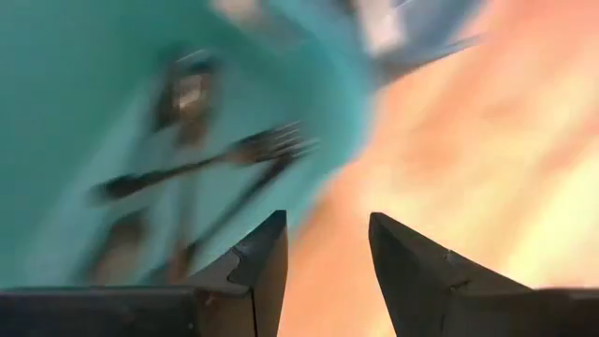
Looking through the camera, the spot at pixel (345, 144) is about 25 cm away.
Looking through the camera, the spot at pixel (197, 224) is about 25 cm away.
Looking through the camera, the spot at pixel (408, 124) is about 25 cm away.
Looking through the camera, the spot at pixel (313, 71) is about 25 cm away.
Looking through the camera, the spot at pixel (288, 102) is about 25 cm away.
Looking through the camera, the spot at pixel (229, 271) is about 6 cm away.
